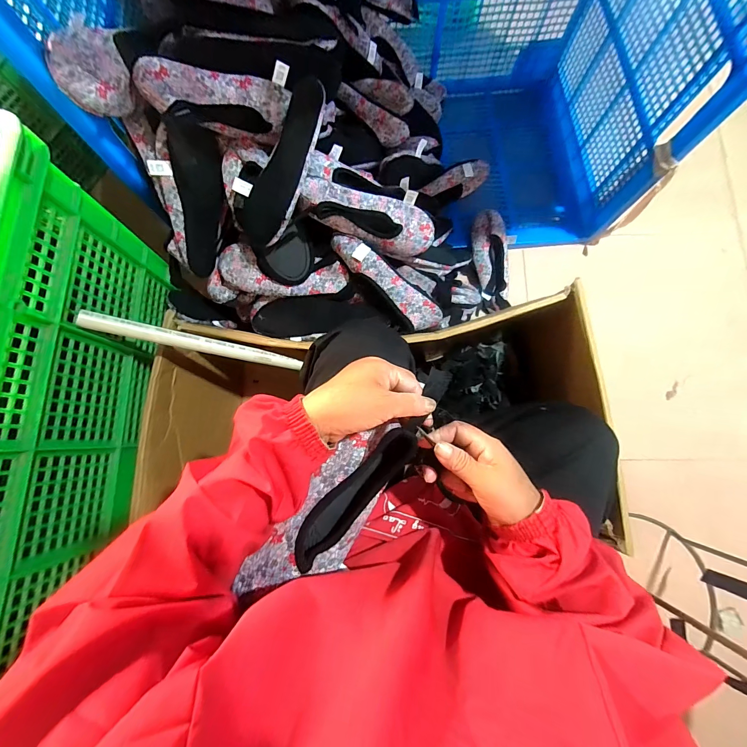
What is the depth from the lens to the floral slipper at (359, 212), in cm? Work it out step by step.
Edges: (301, 194), (434, 239)
Real span across the view ≈ 25.2 cm
Span in the image = √((434 − 301)² + (239 − 194)²) = 140 px
Focal length ≈ 340 px
Depth = focal length × real span / span in the image = 340 × 25.2 / 140 = 61.2 cm
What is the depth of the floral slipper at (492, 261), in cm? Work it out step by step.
Edges: (488, 210), (492, 312)
Real span across the view ≈ 25.5 cm
Span in the image = √((492 − 488)² + (312 − 210)²) = 102 px
Depth = focal length × real span / span in the image = 340 × 25.5 / 102 = 85.0 cm
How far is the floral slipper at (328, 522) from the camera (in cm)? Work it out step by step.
Edges: (396, 423), (248, 605)
Real span across the view ≈ 23.7 cm
Span in the image = √((396 − 248)² + (605 − 423)²) = 235 px
Depth = focal length × real span / span in the image = 340 × 23.7 / 235 = 34.3 cm
